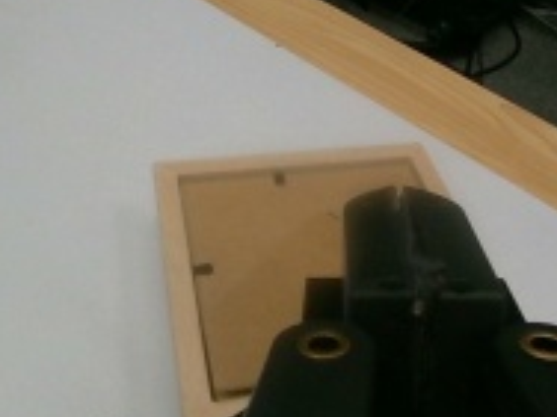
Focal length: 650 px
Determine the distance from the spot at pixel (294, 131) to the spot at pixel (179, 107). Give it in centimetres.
Roughly 6.2 cm.
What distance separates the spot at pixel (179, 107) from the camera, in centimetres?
Roughly 34.7 cm.
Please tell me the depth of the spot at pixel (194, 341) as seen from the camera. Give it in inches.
Roughly 8.3 in from the viewpoint.
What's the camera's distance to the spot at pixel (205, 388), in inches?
7.8 in, roughly.
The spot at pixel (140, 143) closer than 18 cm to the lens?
No
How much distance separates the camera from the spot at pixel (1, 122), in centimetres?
The camera is 32.8 cm from the spot at pixel (1, 122).
